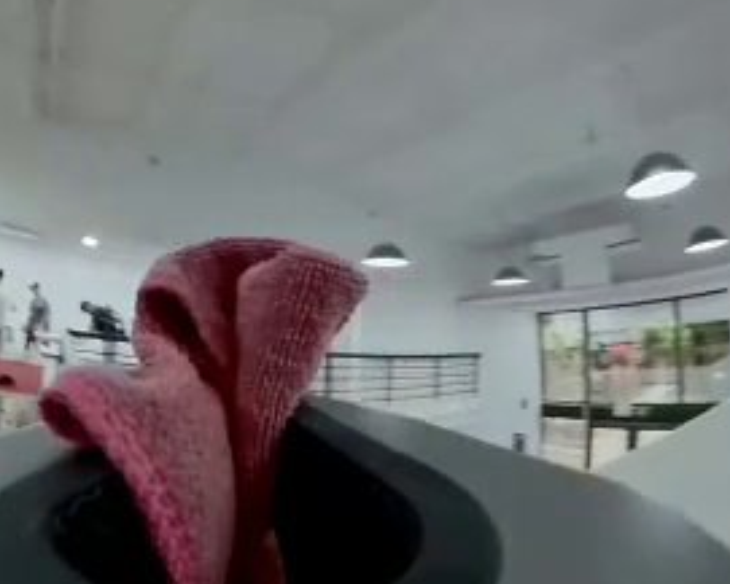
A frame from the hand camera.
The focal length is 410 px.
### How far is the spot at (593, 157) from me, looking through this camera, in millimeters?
roughly 4365 millimeters

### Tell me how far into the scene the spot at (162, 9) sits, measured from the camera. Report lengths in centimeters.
roughly 215.1 centimeters

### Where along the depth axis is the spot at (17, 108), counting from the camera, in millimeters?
roughly 2820 millimeters

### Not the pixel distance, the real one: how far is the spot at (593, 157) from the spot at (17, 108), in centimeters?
roughly 629.2 centimeters

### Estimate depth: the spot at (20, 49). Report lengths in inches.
roughly 79.5 inches

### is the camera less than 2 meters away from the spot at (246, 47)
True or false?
false

